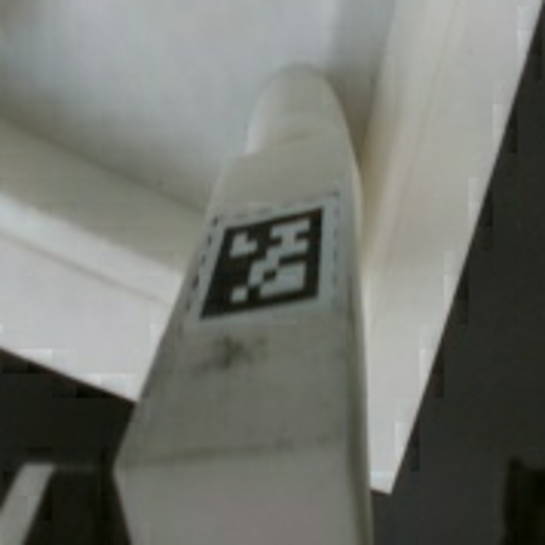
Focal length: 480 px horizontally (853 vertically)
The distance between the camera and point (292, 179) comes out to 108 mm.
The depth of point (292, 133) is 125 mm.
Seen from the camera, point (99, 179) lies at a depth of 151 mm.
